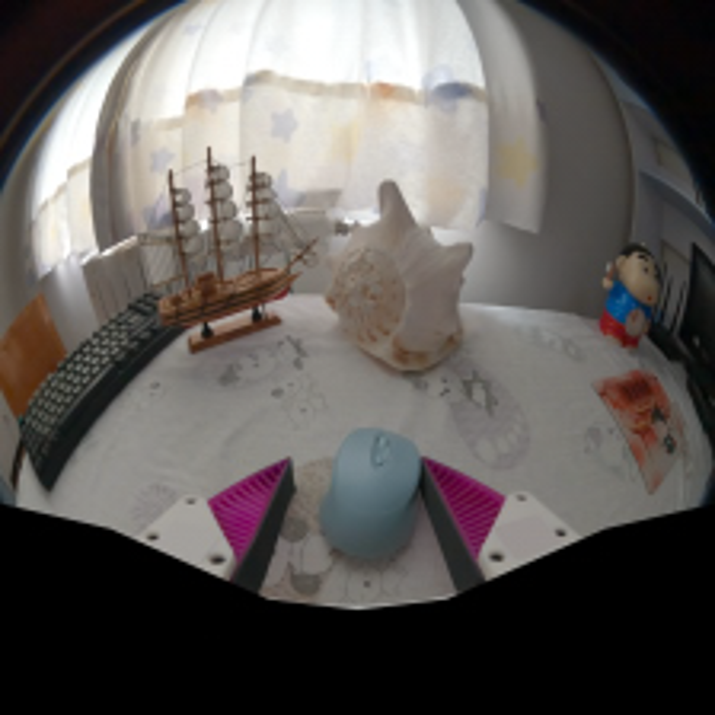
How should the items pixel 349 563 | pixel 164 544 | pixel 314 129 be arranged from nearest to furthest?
pixel 164 544 → pixel 349 563 → pixel 314 129

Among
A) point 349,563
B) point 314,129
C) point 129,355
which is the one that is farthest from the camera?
point 314,129

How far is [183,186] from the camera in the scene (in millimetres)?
433

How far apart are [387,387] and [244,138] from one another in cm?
52.9

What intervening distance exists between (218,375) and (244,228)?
0.553 ft

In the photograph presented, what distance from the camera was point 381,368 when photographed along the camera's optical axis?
300 mm

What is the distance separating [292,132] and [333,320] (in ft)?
1.382

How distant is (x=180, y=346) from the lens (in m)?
0.315

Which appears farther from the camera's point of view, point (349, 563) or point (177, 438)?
point (177, 438)

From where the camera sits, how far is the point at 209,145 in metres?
0.388

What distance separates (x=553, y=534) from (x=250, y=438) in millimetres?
223

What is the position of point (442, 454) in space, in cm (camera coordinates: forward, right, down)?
(21.3, 6.9, 8.1)

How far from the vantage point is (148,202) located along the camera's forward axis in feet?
1.491

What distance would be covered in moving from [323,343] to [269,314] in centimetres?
9.4

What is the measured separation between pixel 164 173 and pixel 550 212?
979 mm

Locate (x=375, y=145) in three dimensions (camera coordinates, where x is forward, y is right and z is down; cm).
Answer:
(40.4, 3.2, -38.9)

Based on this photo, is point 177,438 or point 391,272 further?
point 391,272

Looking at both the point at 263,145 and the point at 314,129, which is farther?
the point at 314,129

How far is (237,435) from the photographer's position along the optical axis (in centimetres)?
21.8

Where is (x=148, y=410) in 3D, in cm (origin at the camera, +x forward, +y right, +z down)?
(22.5, -21.8, 5.6)

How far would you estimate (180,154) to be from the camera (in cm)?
42.1

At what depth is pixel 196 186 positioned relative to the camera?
0.441 m

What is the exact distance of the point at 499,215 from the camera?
0.520 metres
